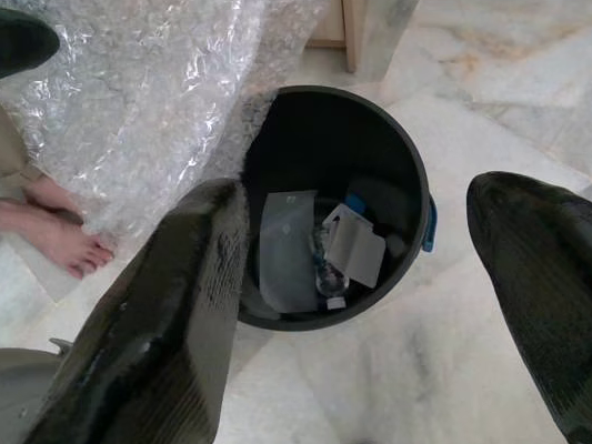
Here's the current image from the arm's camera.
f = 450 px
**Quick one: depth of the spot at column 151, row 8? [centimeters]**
Maybe 20.6 centimeters.

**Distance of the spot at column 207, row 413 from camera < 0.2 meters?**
Yes

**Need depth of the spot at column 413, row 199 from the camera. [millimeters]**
Around 517 millimeters.

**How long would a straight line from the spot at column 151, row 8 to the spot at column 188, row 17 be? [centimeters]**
Looks like 1.7 centimeters.

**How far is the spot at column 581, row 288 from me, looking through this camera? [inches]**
That's 2.5 inches.

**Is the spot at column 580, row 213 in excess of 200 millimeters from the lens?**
No

